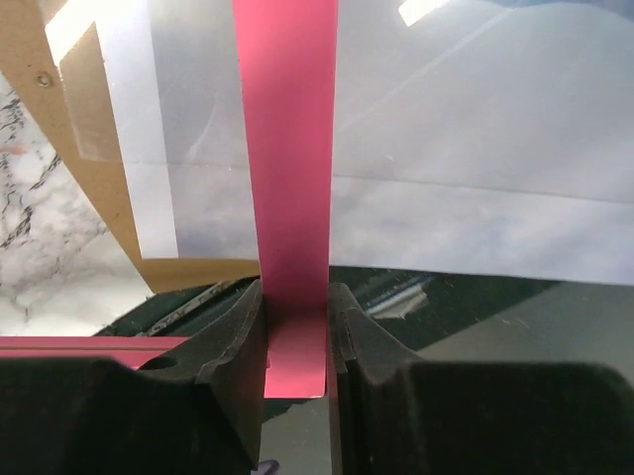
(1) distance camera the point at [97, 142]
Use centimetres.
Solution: 14.4
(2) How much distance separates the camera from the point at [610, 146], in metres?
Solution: 0.161
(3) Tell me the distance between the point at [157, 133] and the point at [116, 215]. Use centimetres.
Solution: 4.6
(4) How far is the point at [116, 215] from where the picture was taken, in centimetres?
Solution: 16.6
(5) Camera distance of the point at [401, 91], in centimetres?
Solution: 14.0
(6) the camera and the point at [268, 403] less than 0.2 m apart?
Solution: No.
